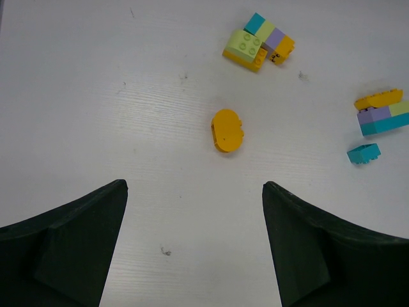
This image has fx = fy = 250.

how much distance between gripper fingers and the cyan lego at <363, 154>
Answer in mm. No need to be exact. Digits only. 345
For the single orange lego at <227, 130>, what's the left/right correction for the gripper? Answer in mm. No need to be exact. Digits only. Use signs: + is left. -42
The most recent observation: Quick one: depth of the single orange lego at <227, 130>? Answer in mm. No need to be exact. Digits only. 364
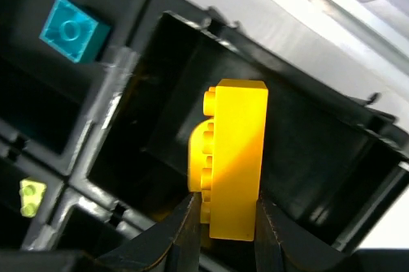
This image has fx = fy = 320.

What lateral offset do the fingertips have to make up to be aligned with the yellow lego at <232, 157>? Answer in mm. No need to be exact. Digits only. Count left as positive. -2
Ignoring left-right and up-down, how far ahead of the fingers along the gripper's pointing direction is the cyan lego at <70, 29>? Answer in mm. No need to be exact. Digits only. 124
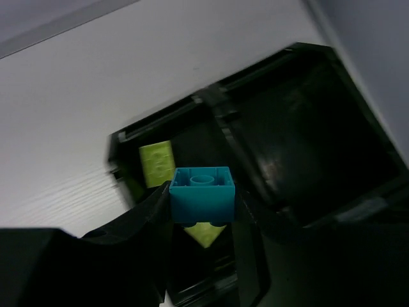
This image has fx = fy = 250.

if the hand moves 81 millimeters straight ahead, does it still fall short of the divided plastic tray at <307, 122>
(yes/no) yes
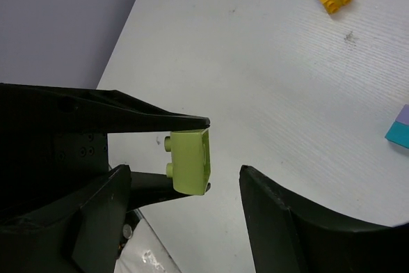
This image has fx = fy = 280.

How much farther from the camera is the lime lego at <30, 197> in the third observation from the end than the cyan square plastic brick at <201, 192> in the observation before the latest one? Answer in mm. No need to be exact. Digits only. 132
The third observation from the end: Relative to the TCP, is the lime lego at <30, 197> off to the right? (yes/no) no
